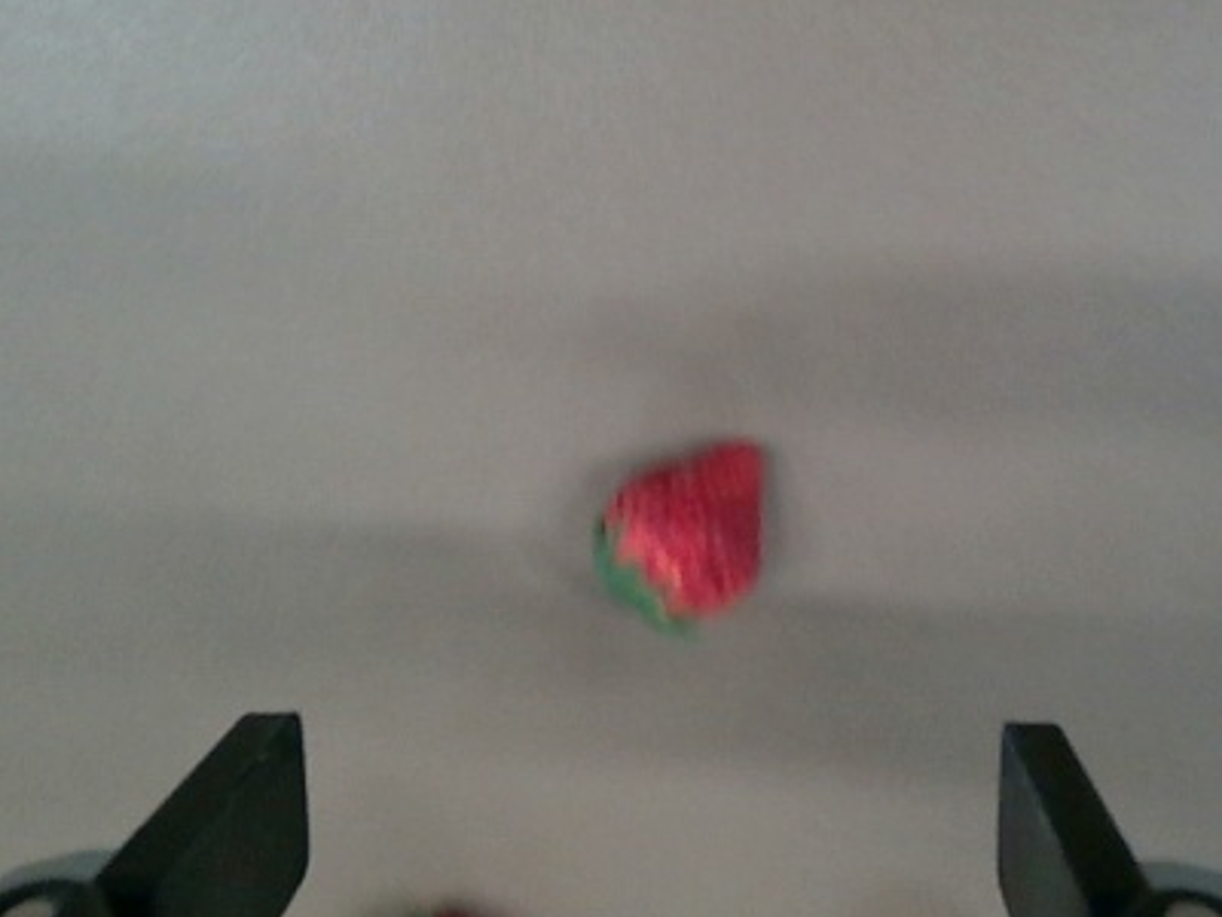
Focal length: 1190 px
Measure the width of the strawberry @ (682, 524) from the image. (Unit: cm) 3.0
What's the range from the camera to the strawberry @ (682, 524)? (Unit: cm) 21.6
